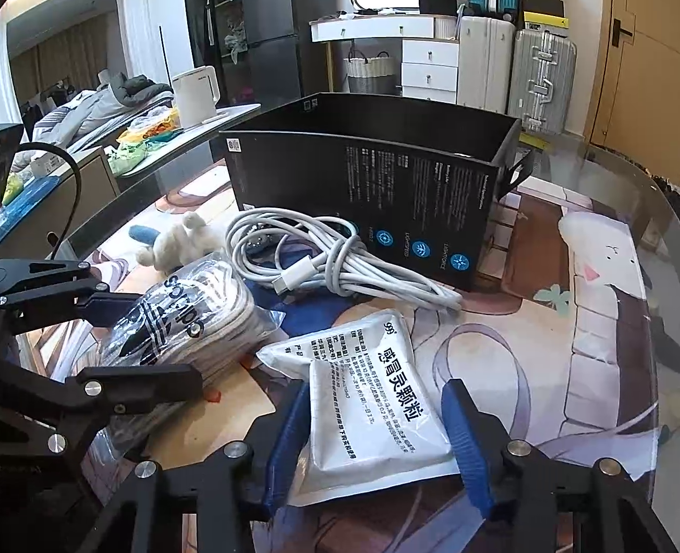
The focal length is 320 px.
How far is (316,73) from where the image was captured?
201.0 cm

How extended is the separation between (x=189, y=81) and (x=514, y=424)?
1.25 metres

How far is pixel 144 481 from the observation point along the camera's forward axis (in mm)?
57

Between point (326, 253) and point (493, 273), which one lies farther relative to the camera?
point (493, 273)

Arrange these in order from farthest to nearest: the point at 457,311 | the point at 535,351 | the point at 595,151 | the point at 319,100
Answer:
the point at 595,151 → the point at 319,100 → the point at 457,311 → the point at 535,351

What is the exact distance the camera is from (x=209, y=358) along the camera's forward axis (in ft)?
0.42

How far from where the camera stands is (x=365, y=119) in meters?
0.25

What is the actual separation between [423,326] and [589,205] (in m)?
0.23

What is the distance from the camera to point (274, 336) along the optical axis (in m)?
0.15

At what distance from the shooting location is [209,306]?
5.27 inches

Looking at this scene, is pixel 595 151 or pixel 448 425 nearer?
pixel 448 425

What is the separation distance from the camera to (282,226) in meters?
0.17

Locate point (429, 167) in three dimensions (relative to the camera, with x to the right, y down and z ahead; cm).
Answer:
(3.8, -4.9, 13.1)

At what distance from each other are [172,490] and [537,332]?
16.6 cm

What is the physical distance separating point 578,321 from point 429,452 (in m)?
0.12

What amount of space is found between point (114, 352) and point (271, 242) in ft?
0.38

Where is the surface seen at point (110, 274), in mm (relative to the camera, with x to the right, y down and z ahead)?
(-190, -8, 215)

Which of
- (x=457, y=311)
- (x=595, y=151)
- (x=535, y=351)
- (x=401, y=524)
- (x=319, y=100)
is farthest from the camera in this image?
(x=595, y=151)

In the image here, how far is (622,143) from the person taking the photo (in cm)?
141.5

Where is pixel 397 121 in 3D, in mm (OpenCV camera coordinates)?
(43, -127, 235)

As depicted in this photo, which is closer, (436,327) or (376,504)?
(376,504)

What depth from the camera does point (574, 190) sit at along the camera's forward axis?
28.2 cm

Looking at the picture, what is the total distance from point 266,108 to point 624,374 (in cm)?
270.4
